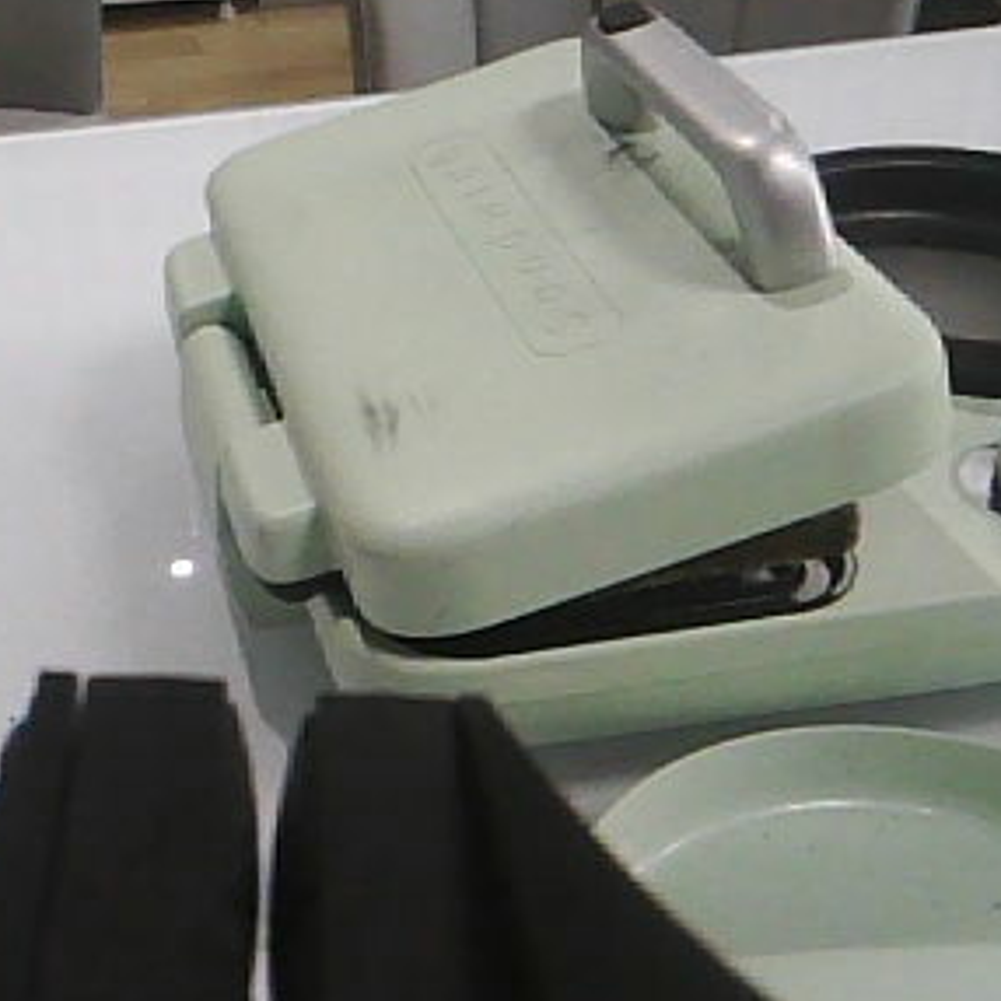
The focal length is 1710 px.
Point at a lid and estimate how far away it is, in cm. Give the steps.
Position in the image: (572, 355)
Edge pixels: (203, 454), (826, 221)
Span in the image = √((826 - 203)² + (454 - 221)²) = 665 px
Real span ≈ 18.7 cm
Depth = focal length × real span / span in the image = 1710 × 18.7 / 665 = 48.1 cm
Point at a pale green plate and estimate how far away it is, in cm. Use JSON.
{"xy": [999, 932], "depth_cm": 42.9}
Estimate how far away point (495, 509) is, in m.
0.43
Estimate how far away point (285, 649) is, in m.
0.54
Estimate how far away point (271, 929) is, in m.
0.10
